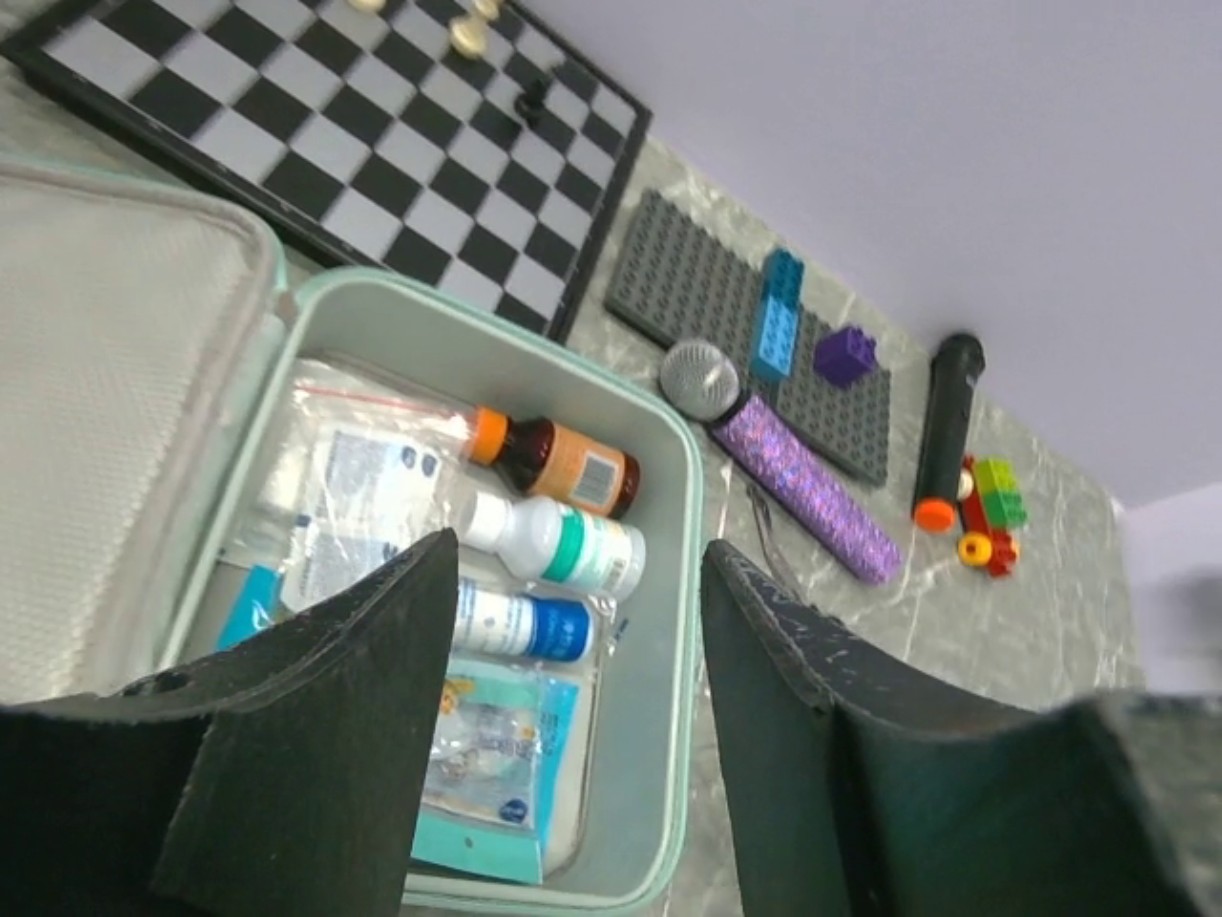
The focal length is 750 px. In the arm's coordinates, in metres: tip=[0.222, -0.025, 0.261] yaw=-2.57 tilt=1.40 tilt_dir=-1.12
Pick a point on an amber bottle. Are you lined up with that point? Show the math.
Amber bottle: pixel (568, 461)
Spot straight below the gripper: (293, 703)
Error right in the picture ≈ 0.113 m
Error up in the picture ≈ 0.137 m
Picture right, in the arm's axes = (cos(yaw), sin(yaw)) = (cos(-2.57), sin(-2.57)) = (-0.841, -0.541)
Picture up, in the arm's axes = (-sin(yaw), cos(yaw)) = (0.541, -0.841)
Move = error right × picture right + error up × picture up = 0.113 × (-0.841, -0.541) + 0.137 × (0.541, -0.841) = (-0.021, -0.176) m
Goal = tip + move = (0.222, -0.025) + (-0.021, -0.176) = (0.201, -0.201) m
Length of the move = √((-0.021)² + (-0.176)²) = 0.177 m
Lined up (within 0.02 m)? 0.177 ≥ 0.02, so no
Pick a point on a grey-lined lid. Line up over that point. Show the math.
Grey-lined lid: pixel (115, 402)
Spot straight below the gripper: (293, 703)
Error right in the picture ≈ -0.094 m
Error up in the picture ≈ 0.089 m
Picture right, in the arm's axes = (cos(yaw), sin(yaw)) = (cos(-2.57), sin(-2.57)) = (-0.841, -0.541)
Picture up, in the arm's axes = (-sin(yaw), cos(yaw)) = (0.541, -0.841)
Move = error right × picture right + error up × picture up = -0.094 × (-0.841, -0.541) + 0.089 × (0.541, -0.841) = (0.127, -0.024) m
Goal = tip + move = (0.222, -0.025) + (0.127, -0.024) = (0.349, -0.049) m
Length of the move = √(0.127² + (-0.024)²) = 0.129 m
Lined up to begin with (within 0.02 m)? 0.129 ≥ 0.02, so no
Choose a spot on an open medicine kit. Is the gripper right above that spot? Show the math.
Open medicine kit: pixel (653, 669)
Spot straight below the gripper: (293, 703)
Error right in the picture ≈ 0.160 m
Error up in the picture ≈ 0.028 m
Picture right, in the arm's axes = (cos(yaw), sin(yaw)) = (cos(-2.57), sin(-2.57)) = (-0.841, -0.541)
Picture up, in the arm's axes = (-sin(yaw), cos(yaw)) = (0.541, -0.841)
Move = error right × picture right + error up × picture up = 0.160 × (-0.841, -0.541) + 0.028 × (0.541, -0.841) = (-0.119, -0.110) m
Goal = tip + move = (0.222, -0.025) + (-0.119, -0.110) = (0.103, -0.135) m
Length of the move = √((-0.119)² + (-0.110)²) = 0.162 m
Lined up (within 0.02 m)? 0.162 ≥ 0.02, so no
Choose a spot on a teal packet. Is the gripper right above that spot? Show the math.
Teal packet: pixel (487, 774)
Spot straight below the gripper: (293, 703)
Error right in the picture ≈ 0.091 m
Error up in the picture ≈ -0.023 m
Picture right, in the arm's axes = (cos(yaw), sin(yaw)) = (cos(-2.57), sin(-2.57)) = (-0.841, -0.541)
Picture up, in the arm's axes = (-sin(yaw), cos(yaw)) = (0.541, -0.841)
Move = error right × picture right + error up × picture up = 0.091 × (-0.841, -0.541) + (-0.023) × (0.541, -0.841) = (-0.089, -0.030) m
Goal = tip + move = (0.222, -0.025) + (-0.089, -0.030) = (0.133, -0.055) m
Length of the move = √((-0.089)² + (-0.030)²) = 0.094 m
Lined up (within 0.02 m)? 0.094 ≥ 0.02, so no
